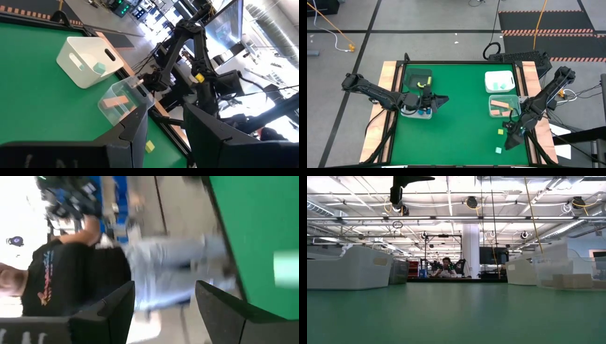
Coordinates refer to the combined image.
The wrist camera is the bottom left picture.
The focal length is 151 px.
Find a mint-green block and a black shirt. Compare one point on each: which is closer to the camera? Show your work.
Mint-green block: pixel (285, 269), depth ≈ 18.9 cm
Black shirt: pixel (65, 283), depth ≈ 54.1 cm
Comparison: 18.9 < 54.1
Closer to the camera: mint-green block
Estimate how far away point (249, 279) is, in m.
0.244
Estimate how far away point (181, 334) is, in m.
1.676
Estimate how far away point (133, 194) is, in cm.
257.7
